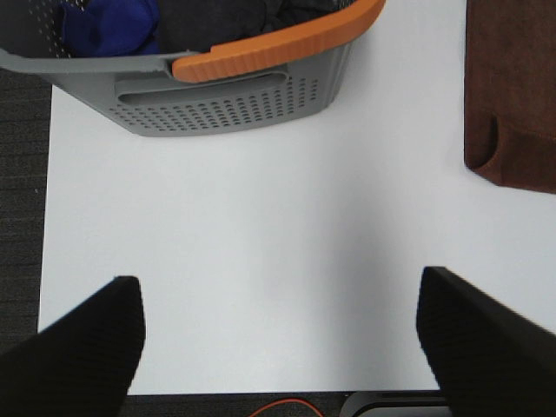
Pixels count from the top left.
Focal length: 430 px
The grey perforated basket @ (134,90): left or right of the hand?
left

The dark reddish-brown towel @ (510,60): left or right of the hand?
right

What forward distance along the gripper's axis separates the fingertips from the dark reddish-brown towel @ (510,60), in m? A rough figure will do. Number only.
0.35

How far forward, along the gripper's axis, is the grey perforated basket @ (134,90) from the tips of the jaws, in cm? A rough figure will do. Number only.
19

